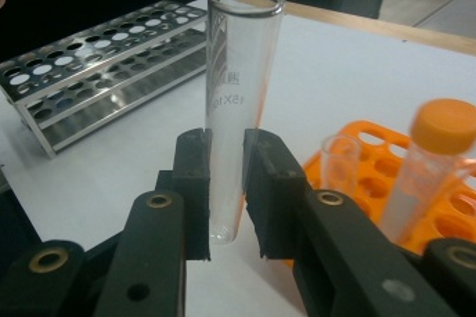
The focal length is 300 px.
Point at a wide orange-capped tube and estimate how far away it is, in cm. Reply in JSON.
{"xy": [450, 122], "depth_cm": 10.5}
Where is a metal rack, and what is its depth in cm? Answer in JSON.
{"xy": [87, 60], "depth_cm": 31.1}
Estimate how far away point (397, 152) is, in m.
0.225
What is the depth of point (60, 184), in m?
0.289
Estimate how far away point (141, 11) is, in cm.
39.5
